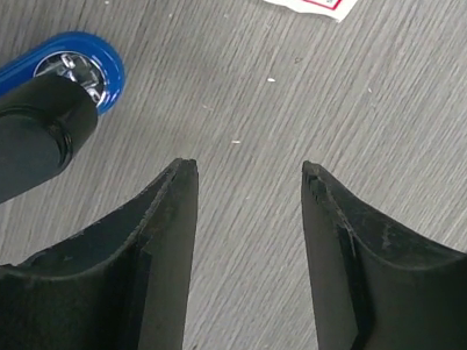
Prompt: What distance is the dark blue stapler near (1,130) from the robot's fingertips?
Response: 75mm

